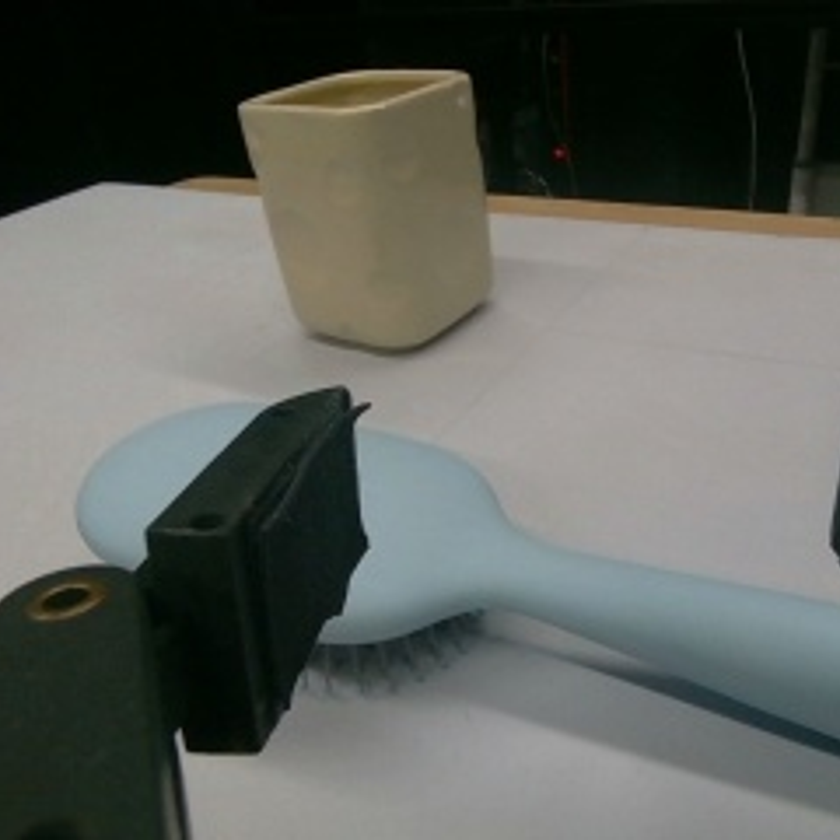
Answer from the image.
For the cup located at [372, 208], the width is 95 millimetres.
The hairbrush located at [568, 586] sits 177 millimetres from the camera.
The distance between the lens and the cup located at [372, 208] is 302 millimetres.
